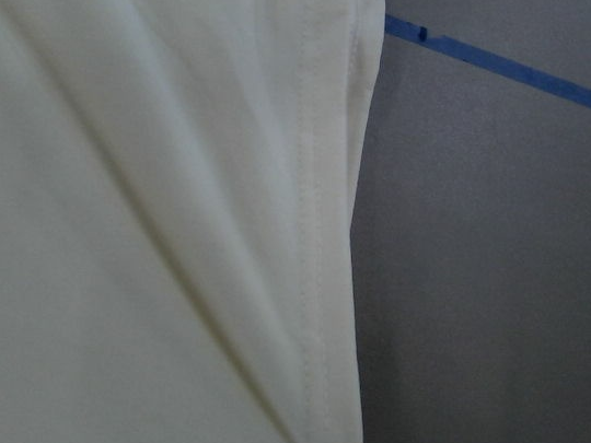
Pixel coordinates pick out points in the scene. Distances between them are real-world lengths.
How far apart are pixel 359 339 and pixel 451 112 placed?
0.375 ft

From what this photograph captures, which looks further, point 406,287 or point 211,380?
point 406,287

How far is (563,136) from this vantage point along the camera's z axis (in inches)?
9.34

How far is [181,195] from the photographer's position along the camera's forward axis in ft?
0.650

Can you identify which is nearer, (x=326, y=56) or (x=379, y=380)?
(x=379, y=380)

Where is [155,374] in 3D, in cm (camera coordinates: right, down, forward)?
(-5.1, 5.6, 18.5)

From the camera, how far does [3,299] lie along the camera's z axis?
0.598 ft

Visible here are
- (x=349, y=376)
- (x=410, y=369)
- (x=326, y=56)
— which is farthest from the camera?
(x=326, y=56)

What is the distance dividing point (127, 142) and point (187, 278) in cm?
5.7

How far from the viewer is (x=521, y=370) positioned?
0.672 feet

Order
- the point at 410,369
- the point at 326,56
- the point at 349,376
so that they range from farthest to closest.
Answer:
the point at 326,56
the point at 410,369
the point at 349,376

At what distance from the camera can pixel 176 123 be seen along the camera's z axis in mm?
204

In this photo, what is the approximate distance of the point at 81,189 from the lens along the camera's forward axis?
193 mm

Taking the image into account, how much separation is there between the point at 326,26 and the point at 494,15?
3.51 inches

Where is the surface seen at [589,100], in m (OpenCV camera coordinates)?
(0.145, -0.060, 0.245)

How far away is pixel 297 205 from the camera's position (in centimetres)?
20.6

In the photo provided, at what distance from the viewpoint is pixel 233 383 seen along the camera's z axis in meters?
0.184

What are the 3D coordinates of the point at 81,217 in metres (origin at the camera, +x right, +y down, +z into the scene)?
(-0.080, -0.002, 0.192)

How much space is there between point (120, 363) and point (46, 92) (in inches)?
4.19

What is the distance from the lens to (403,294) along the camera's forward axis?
208 millimetres

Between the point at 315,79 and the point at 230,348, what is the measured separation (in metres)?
0.121

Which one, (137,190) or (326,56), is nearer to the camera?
(137,190)

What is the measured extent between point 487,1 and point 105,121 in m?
0.194
